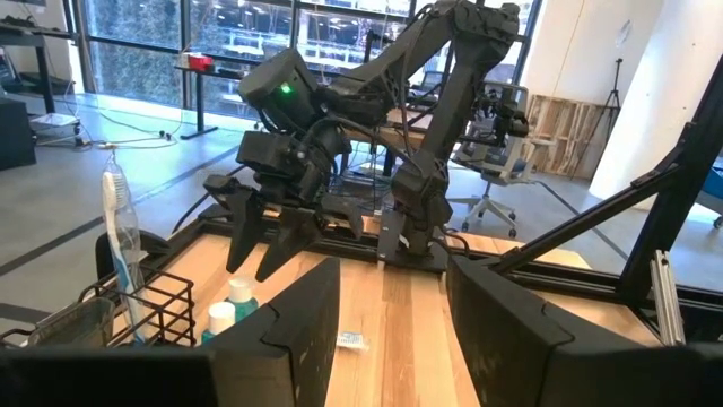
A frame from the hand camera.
how much the gripper must go left-right, up-down and front-back for touching the bottle at pixel 242,299? Measure in cm. Reply in plain English. -> For the jaws to reach the bottle at pixel 242,299, they need to travel 13.3 centimetres to the left, 15.6 centimetres down and 21.5 centimetres forward.
Could you estimate how far the toothbrush at pixel 119,214 is from the fingertips of the gripper? Measure in cm. Reply in plain English. -> The distance from the fingertips to the toothbrush at pixel 119,214 is 28.3 centimetres.
